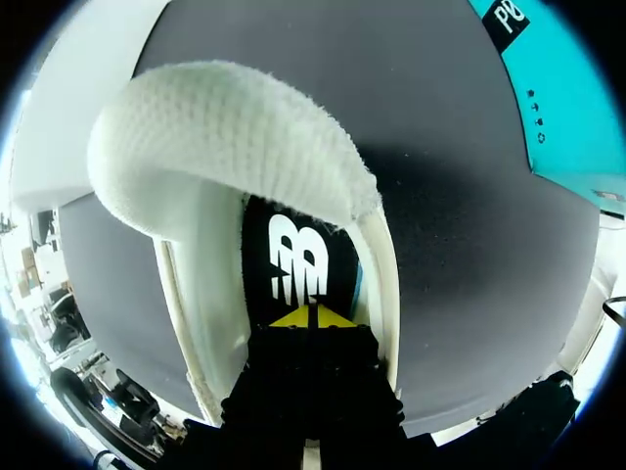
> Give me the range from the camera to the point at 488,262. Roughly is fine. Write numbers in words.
Twelve centimetres
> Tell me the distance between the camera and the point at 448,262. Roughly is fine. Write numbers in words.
Twelve centimetres
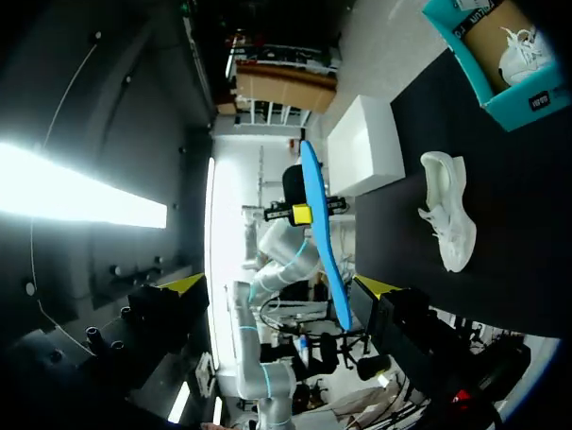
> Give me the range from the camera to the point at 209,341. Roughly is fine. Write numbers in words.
Four hundred twenty-four centimetres
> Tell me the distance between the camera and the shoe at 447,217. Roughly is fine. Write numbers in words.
Thirty-two centimetres
